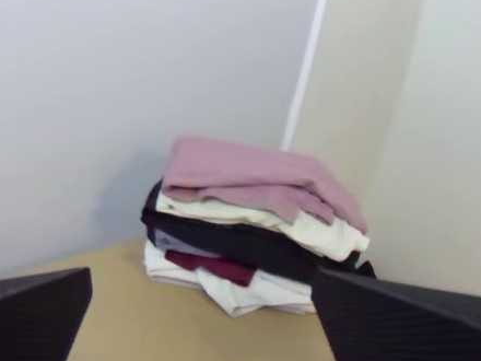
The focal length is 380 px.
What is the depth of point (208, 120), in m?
0.820
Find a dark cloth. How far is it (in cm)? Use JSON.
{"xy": [232, 271], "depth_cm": 56.3}
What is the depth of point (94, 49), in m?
0.565
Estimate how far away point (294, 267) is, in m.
0.545
